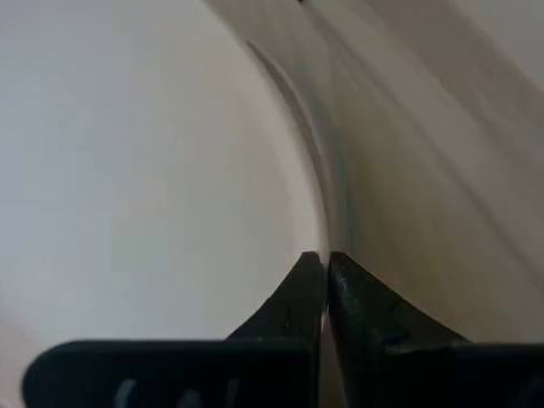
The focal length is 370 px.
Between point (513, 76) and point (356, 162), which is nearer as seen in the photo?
point (513, 76)

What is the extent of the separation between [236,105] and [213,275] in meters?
0.070

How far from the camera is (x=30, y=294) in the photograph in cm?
17.7

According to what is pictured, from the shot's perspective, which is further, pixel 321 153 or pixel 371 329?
pixel 321 153

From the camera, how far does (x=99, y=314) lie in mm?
172

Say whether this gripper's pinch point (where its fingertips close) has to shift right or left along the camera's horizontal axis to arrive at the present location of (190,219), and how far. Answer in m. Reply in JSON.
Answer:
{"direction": "left", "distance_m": 0.051}

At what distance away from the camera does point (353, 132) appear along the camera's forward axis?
19.6 cm

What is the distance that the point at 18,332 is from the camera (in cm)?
17.9

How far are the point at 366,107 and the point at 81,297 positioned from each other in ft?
0.551

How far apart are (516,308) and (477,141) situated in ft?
0.253

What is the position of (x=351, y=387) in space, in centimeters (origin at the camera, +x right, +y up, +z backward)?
(1.7, -4.0, -7.8)

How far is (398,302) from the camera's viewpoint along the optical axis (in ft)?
0.235

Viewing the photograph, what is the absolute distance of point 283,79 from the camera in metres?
0.218

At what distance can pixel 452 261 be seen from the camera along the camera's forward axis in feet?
0.548

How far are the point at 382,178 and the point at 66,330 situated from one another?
0.170m

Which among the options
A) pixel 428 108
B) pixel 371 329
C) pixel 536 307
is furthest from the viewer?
pixel 428 108

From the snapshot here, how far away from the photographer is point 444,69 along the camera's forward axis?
0.173 m

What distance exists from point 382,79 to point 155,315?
16.0 centimetres

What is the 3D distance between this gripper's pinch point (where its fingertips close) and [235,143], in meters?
0.064

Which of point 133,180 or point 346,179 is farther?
point 346,179

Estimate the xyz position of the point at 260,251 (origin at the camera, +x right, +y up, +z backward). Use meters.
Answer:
(-0.005, -0.019, -0.148)

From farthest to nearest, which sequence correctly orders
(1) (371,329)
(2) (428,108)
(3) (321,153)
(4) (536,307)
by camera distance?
(3) (321,153) > (2) (428,108) > (4) (536,307) > (1) (371,329)

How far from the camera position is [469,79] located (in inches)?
6.56

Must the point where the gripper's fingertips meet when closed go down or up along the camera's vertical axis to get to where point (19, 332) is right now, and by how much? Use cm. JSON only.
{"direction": "down", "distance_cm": 4.1}

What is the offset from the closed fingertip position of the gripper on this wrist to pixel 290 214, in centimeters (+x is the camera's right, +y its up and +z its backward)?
(-1.0, 1.6, -3.4)

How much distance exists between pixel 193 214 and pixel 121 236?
0.116ft

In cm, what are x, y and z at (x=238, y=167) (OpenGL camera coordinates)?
(-1.3, 1.4, -14.5)
